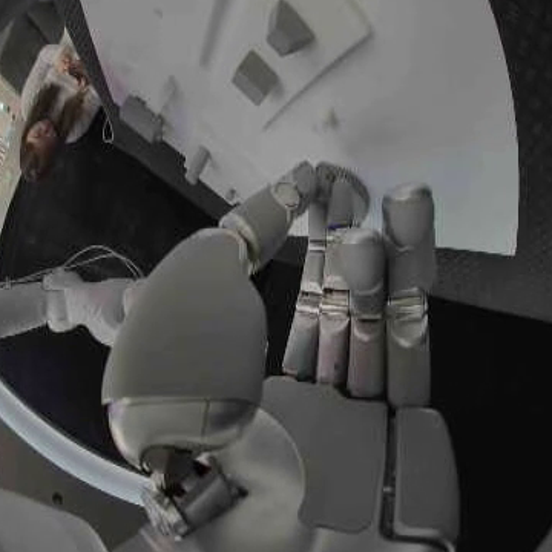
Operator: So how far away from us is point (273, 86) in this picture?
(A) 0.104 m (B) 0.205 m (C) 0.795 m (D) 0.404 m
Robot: A
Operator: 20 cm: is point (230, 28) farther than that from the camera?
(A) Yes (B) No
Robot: B
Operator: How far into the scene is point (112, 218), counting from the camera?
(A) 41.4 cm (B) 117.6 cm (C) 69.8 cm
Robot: B
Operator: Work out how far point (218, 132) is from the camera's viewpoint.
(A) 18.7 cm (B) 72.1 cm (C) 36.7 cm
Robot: A
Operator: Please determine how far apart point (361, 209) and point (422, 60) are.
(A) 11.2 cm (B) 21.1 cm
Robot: A
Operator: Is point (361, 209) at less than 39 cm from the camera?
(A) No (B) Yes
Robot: B
